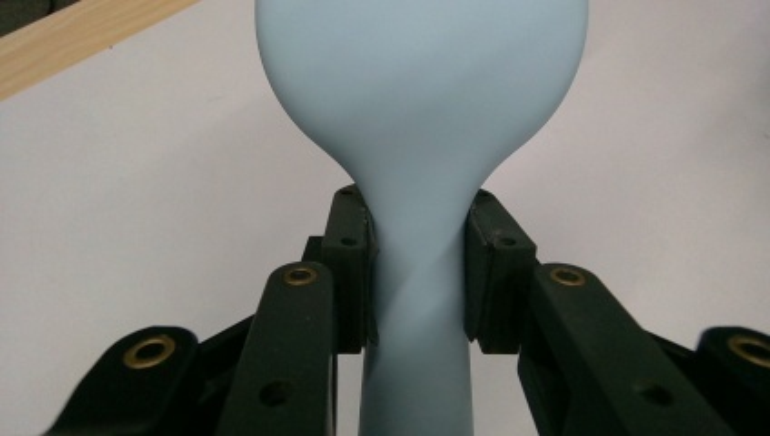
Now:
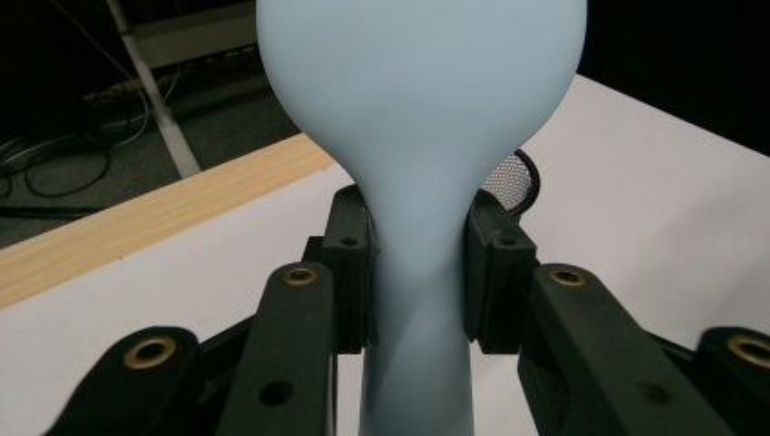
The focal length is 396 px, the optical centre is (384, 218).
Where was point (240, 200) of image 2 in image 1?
out of view
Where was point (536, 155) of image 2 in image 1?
out of view
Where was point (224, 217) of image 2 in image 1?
[212, 0]
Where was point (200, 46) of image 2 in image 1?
out of view
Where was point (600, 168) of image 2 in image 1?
out of view
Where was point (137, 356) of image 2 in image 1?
on the gripper
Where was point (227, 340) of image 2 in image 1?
on the gripper
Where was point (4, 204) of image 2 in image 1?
out of view
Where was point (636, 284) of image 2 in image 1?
[646, 48]
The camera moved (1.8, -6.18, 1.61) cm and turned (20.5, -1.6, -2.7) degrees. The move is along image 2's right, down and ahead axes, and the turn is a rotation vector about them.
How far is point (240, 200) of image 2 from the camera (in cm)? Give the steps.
Same point in image 1: out of view, so can't triangulate
Depth by eye ≈ 41.0 cm
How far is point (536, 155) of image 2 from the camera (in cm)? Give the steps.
Same point in image 1: out of view, so can't triangulate
Depth by eye ≈ 42.9 cm
